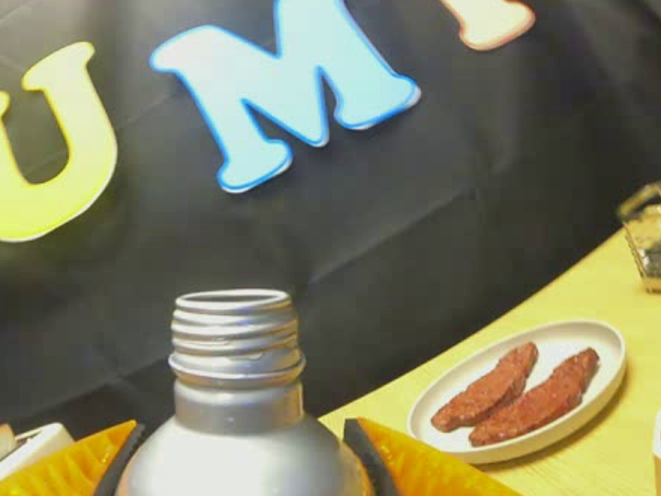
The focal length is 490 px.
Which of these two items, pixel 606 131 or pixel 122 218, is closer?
pixel 122 218

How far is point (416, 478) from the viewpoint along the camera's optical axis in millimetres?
105

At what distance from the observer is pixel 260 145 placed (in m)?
0.669

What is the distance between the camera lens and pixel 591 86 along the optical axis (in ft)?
2.476

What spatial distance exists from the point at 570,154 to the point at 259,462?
0.793 metres

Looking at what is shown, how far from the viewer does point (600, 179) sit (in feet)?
2.412

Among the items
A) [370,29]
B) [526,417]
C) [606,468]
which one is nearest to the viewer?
[606,468]

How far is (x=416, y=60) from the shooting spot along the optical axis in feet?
2.346

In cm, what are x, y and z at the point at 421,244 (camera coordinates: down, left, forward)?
(-0.5, -12.8, 68.5)

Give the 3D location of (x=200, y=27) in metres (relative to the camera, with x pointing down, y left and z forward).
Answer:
(-0.395, 0.192, 0.678)

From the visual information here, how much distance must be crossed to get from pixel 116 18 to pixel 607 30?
3.014 feet

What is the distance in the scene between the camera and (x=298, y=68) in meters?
0.686

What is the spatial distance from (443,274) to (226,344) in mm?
617

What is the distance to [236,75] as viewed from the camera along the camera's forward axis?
67.3cm

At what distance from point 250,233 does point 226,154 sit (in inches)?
5.24

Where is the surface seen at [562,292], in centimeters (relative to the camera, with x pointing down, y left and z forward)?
(7.1, -32.4, 62.9)

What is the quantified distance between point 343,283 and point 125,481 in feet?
1.894

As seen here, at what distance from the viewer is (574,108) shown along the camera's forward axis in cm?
74.4

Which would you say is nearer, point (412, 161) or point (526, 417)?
point (526, 417)

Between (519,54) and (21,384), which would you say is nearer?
(21,384)

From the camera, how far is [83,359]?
0.622 metres

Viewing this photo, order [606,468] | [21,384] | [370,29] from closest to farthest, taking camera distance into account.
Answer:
[606,468], [21,384], [370,29]

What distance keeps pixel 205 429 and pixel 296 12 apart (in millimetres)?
764
